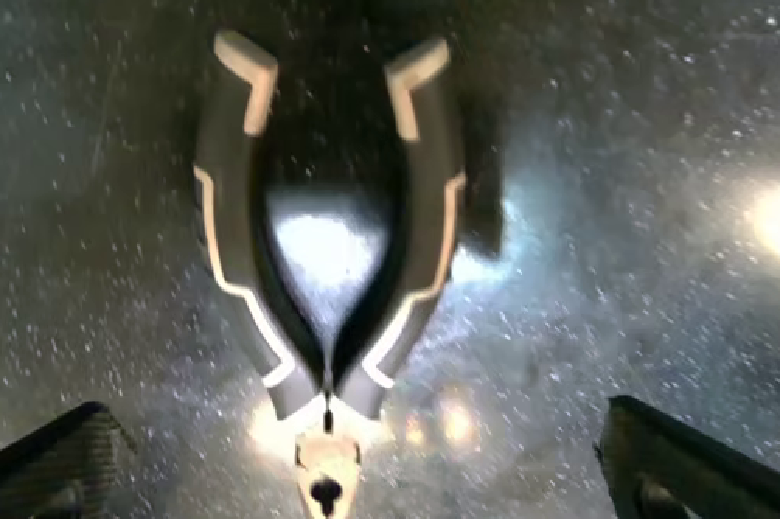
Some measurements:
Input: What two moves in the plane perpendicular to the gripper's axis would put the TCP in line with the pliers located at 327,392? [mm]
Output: left by 7 mm / down by 20 mm
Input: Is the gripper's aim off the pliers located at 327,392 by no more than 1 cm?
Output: no
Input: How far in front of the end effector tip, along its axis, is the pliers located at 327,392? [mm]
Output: 33 mm
